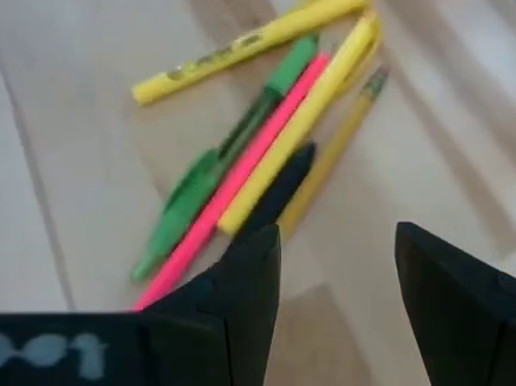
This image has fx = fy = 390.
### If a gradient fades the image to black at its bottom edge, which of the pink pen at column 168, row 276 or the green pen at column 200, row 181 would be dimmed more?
the pink pen

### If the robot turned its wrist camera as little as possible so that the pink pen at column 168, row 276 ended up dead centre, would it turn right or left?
left

